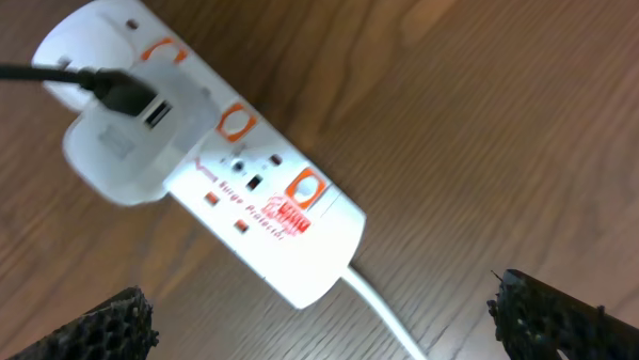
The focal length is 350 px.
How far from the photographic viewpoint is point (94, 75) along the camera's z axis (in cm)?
11.7

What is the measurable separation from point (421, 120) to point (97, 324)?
20.2 cm

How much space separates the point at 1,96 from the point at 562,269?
368 mm

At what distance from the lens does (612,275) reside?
232 mm

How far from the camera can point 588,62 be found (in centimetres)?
23.5

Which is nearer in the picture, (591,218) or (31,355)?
(31,355)

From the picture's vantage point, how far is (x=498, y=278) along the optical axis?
225 mm

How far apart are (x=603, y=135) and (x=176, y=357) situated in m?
0.311

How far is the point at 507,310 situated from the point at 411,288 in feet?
0.446

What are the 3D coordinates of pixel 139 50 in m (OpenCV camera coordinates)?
(-0.097, -0.069, 0.182)

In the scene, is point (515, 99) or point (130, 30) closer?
point (130, 30)

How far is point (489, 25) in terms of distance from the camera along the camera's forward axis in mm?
230

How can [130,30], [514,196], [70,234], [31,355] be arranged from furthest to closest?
[514,196], [70,234], [130,30], [31,355]

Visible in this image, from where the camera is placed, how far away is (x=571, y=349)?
6.8cm

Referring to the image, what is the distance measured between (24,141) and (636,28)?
1.315ft

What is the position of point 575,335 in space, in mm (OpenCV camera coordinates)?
(49, 30, 67)

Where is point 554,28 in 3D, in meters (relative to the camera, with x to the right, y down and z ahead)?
(0.157, -0.102, 0.233)

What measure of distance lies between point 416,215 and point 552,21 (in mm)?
159

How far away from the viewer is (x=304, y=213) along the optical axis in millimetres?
191

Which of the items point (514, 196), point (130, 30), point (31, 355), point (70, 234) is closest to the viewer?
point (31, 355)

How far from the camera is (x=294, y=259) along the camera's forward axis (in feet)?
0.621

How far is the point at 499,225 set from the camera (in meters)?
0.226
